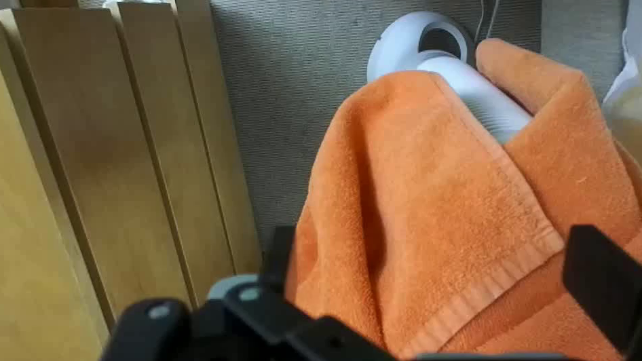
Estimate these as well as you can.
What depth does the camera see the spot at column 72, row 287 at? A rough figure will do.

Estimated at 55 cm.

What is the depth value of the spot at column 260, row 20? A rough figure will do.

Close to 115 cm.

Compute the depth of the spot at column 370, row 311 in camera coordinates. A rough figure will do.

Roughly 31 cm from the viewpoint.

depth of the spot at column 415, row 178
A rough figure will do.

32 cm, roughly.

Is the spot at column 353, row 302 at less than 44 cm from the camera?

yep

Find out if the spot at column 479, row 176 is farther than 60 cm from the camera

nope

